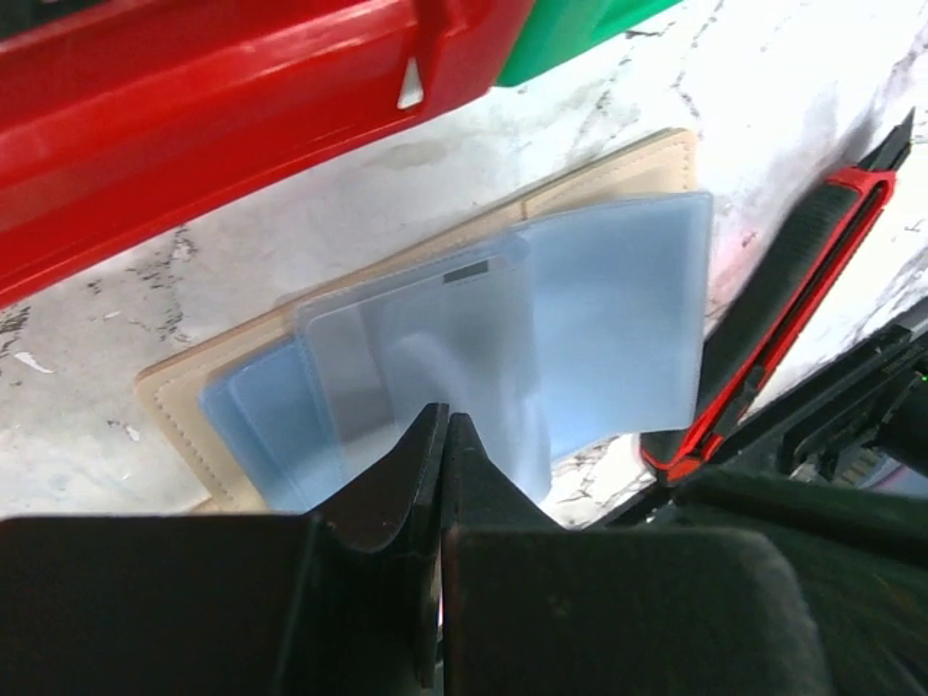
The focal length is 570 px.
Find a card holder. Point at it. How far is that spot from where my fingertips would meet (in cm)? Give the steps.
Where the fingertips would meet: at (443, 426), depth ≈ 14.9 cm
Card holder: at (616, 311), depth ≈ 16.9 cm
Ahead = object depth − fingertip depth = 16.9 − 14.9 = 2.0 cm
Right of the fingertips ≈ 5.1 cm
Down from the fingertips ≈ -3.2 cm
Straight-line distance = √(ahead² + right² + down²) = √(2.0² + 5.1² + (-3.2)²) = 6.3 cm
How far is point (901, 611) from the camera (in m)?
0.084
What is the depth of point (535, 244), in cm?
15.2
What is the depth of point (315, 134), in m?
0.083
